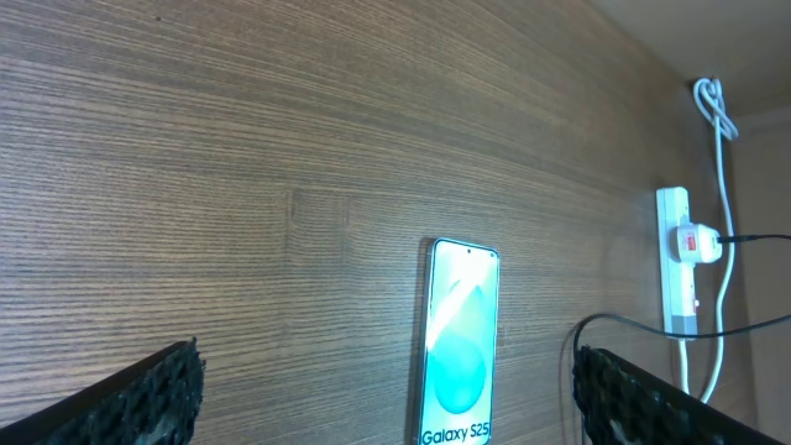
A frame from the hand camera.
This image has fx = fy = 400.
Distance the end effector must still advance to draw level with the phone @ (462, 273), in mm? 176
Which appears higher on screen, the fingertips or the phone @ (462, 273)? the phone @ (462, 273)
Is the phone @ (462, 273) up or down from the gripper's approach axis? down
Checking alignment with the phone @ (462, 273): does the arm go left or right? right
